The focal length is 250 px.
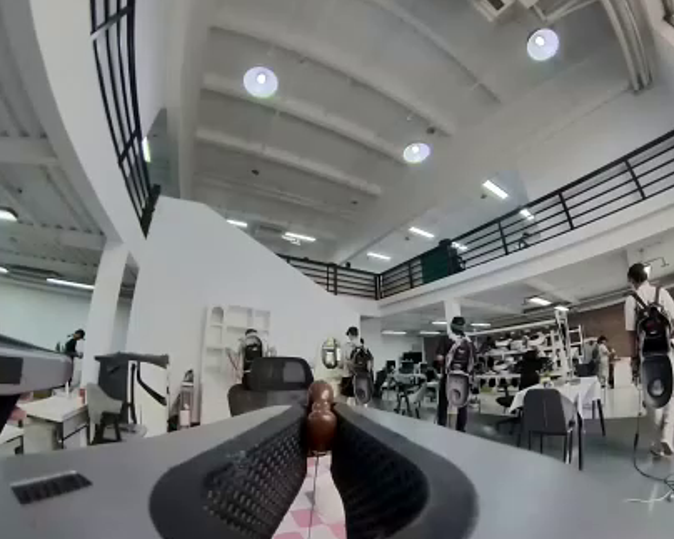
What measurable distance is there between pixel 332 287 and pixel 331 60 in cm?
536.0

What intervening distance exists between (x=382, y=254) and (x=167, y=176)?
6930mm

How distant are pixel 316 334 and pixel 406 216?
14.822 feet

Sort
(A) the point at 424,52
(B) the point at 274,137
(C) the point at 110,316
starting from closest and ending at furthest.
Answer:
(C) the point at 110,316
(A) the point at 424,52
(B) the point at 274,137

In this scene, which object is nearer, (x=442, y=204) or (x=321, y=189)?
(x=442, y=204)

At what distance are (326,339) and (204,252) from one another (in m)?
2.783

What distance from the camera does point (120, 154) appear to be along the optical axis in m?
2.341

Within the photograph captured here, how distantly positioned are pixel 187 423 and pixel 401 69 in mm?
7416

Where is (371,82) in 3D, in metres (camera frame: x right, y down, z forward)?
(0.776, -3.976, 4.683)

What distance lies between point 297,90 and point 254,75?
1.761 m

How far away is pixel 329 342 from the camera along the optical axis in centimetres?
467.5

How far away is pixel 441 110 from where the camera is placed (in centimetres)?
532.3

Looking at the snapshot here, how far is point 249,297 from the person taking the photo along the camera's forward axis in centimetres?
418.4

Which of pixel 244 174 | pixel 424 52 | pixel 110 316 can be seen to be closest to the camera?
pixel 110 316

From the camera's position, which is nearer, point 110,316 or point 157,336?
point 110,316

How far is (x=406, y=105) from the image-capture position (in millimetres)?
5160

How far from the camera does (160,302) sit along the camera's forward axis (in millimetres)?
3459

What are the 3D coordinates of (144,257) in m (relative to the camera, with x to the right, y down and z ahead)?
(-3.195, -0.217, 3.523)

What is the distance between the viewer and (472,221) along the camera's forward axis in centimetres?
703.8

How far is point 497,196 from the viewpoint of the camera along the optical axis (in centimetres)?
602.4

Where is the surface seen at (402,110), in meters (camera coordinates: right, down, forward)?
(1.622, -3.811, 5.467)

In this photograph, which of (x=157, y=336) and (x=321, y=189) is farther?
(x=321, y=189)

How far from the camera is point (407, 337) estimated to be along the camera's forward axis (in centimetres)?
759.8
